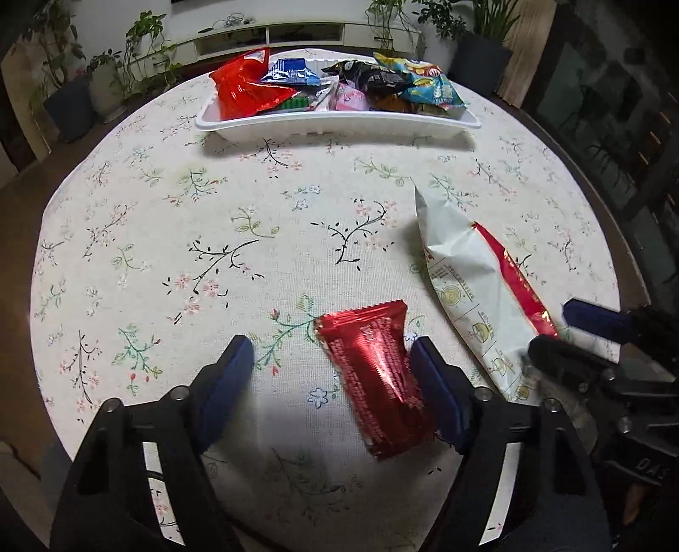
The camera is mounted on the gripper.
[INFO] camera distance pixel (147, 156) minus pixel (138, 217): 40 mm
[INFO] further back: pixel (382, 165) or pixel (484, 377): pixel (382, 165)
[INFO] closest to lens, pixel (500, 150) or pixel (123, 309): pixel (123, 309)
